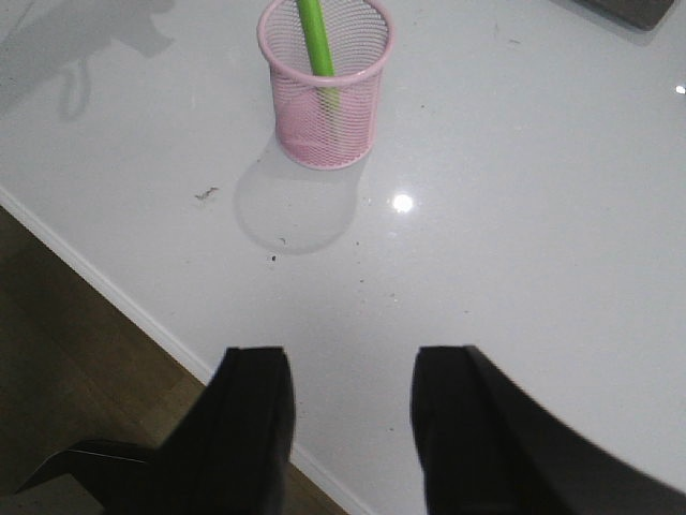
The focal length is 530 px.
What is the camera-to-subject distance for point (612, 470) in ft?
0.24

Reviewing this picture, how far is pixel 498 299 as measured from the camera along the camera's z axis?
36.9 centimetres

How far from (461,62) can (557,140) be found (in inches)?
4.32

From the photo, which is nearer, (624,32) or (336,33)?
(336,33)

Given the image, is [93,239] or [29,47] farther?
[29,47]

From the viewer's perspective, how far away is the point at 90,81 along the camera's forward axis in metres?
0.45

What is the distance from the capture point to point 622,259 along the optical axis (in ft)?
1.27

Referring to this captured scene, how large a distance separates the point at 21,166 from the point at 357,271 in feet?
0.88

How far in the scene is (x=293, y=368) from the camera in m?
0.34

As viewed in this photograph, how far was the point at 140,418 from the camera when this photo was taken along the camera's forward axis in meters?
0.97

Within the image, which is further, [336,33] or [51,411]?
[51,411]

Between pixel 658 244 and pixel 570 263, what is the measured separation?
71 mm

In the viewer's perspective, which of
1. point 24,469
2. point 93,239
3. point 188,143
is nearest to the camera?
point 93,239

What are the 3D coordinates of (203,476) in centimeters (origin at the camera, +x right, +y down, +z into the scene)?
(-2.0, 3.4, 7.9)

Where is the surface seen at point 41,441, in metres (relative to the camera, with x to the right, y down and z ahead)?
(-0.533, 0.351, 0.952)

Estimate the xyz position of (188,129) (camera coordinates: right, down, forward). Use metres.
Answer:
(-0.122, -0.094, 0.428)

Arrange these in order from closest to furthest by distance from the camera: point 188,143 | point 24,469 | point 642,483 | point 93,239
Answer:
point 642,483
point 93,239
point 188,143
point 24,469

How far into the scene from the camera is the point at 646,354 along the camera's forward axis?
0.35 metres

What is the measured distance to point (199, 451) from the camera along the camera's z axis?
8.4 cm

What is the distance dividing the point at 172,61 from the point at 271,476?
1.454ft

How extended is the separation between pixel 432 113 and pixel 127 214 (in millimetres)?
256

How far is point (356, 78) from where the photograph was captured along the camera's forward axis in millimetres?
327

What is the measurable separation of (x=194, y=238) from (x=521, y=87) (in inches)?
11.98
